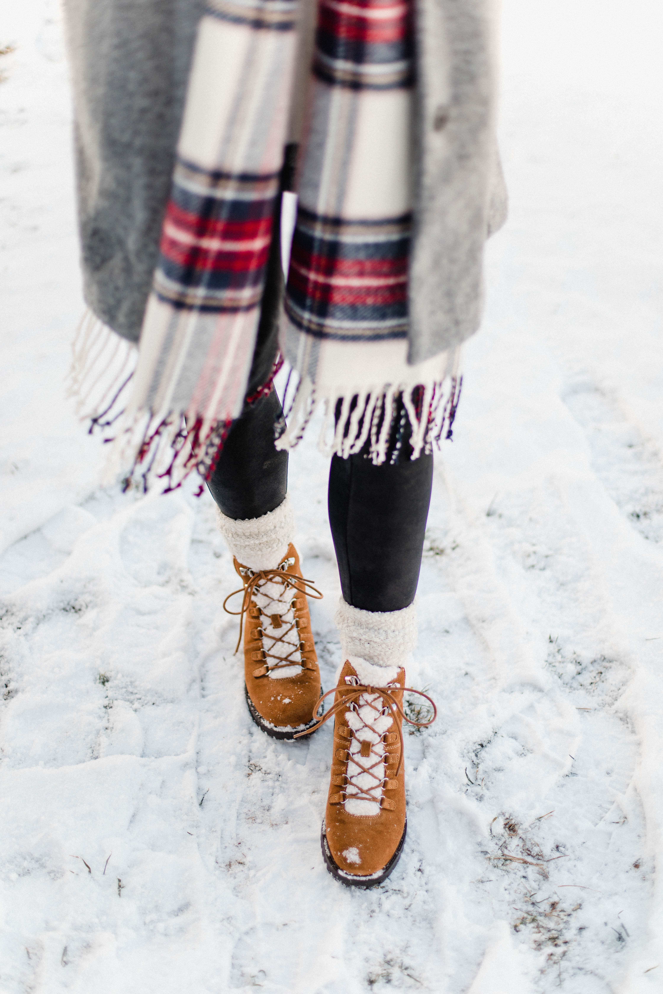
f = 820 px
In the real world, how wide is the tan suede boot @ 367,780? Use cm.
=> 9
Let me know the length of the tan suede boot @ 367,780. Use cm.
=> 26
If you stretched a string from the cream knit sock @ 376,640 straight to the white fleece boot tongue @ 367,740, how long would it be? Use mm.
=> 133
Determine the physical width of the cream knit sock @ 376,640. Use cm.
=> 10
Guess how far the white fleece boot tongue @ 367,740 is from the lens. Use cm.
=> 98
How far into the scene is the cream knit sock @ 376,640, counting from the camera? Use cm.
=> 94
